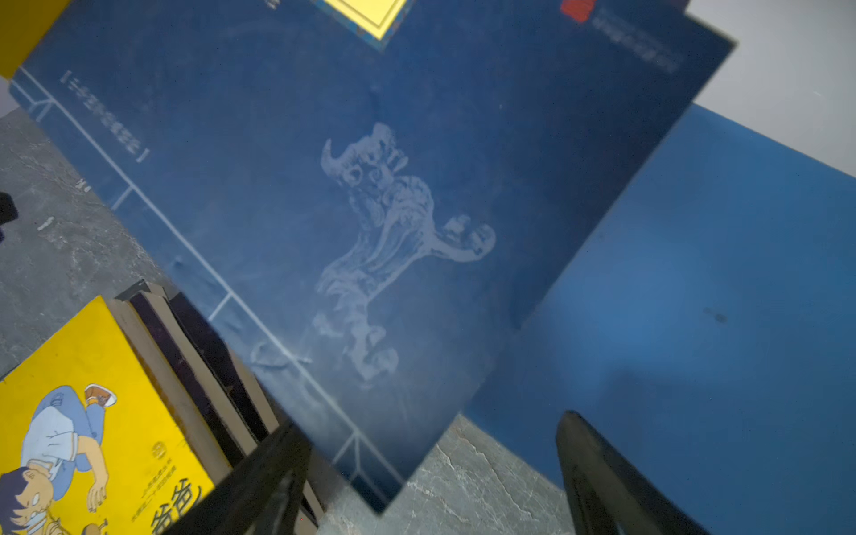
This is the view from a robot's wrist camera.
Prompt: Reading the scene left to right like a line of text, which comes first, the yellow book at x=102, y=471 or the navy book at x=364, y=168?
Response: the yellow book

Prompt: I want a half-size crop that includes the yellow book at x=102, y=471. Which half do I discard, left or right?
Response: right

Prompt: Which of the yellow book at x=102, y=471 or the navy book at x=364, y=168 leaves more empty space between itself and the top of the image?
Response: the yellow book

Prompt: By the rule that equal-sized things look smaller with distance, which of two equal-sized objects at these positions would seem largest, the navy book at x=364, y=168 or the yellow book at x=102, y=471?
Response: the navy book

